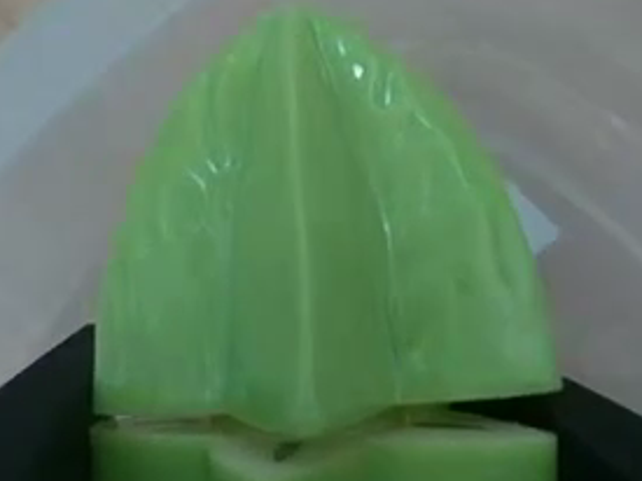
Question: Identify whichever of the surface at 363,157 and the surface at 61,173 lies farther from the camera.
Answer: the surface at 61,173

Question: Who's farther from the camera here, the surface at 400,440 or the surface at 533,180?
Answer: the surface at 533,180

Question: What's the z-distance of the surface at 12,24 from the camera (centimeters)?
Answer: 13.9 cm

